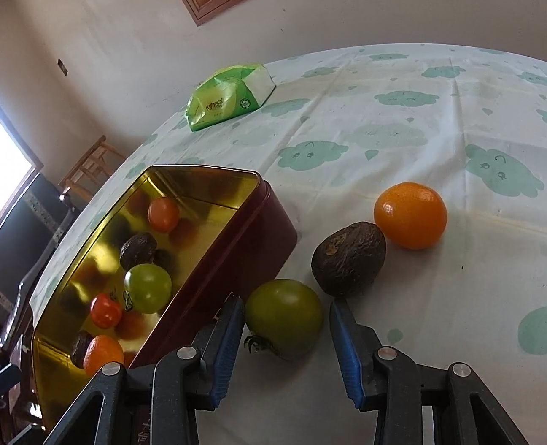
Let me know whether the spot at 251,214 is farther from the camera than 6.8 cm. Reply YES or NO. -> YES
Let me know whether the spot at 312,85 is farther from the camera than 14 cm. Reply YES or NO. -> YES
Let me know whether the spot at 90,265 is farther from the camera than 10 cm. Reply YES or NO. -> YES
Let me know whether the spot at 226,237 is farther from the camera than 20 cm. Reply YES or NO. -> NO
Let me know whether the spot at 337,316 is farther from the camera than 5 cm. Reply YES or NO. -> YES
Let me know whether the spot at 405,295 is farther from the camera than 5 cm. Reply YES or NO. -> YES
